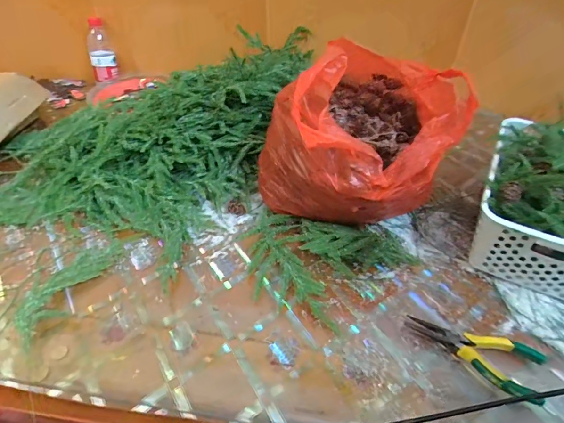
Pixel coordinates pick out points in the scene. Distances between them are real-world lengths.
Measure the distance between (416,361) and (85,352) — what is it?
418 mm

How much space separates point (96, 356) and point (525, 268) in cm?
57.6

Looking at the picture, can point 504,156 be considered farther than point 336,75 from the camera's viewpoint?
Yes

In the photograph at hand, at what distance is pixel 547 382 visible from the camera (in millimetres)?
438

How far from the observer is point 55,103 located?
3.112 feet

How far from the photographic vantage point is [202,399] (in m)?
0.431

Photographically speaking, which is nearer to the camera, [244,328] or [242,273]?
[244,328]

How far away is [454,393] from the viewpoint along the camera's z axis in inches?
16.63

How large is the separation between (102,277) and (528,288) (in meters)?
0.616

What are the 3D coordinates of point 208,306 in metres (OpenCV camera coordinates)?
(-0.103, 0.134, 0.515)

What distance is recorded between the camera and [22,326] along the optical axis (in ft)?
1.570

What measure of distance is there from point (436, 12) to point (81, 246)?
0.905 m

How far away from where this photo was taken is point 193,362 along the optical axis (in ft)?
1.502

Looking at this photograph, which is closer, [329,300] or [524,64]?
[329,300]

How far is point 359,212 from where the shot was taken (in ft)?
1.722

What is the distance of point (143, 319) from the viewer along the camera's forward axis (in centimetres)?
50.0

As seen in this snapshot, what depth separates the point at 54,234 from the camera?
0.613 m

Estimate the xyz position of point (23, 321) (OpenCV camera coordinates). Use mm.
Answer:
(-340, 145, 481)

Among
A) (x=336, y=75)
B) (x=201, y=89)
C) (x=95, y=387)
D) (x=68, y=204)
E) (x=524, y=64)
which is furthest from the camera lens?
(x=524, y=64)

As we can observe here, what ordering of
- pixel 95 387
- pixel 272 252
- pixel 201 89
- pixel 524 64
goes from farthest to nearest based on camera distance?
pixel 524 64
pixel 201 89
pixel 272 252
pixel 95 387

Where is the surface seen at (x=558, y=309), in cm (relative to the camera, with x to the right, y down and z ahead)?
(37.4, 13.3, 49.4)

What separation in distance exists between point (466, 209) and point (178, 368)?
0.523 metres

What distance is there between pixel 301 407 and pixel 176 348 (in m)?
0.173
